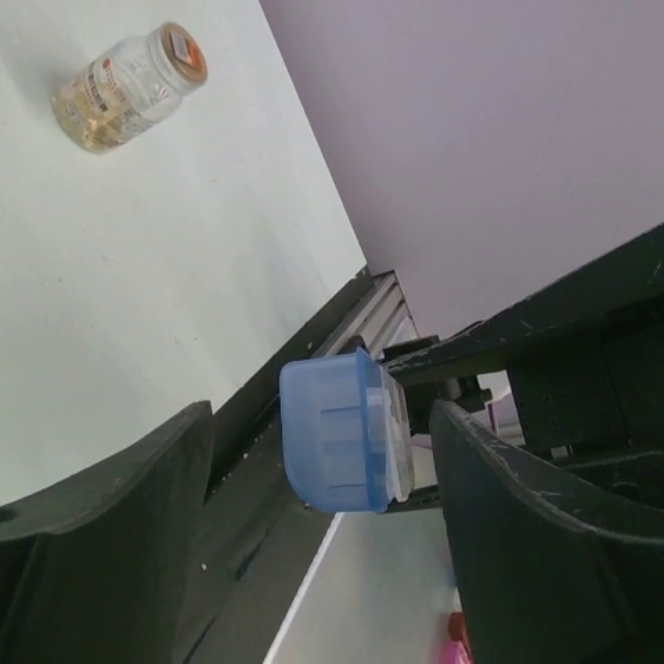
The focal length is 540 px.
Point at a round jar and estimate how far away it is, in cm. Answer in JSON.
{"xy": [132, 89], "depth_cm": 32.6}
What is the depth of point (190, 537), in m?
0.129
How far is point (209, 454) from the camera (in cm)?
14.8
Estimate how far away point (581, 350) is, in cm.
20.1
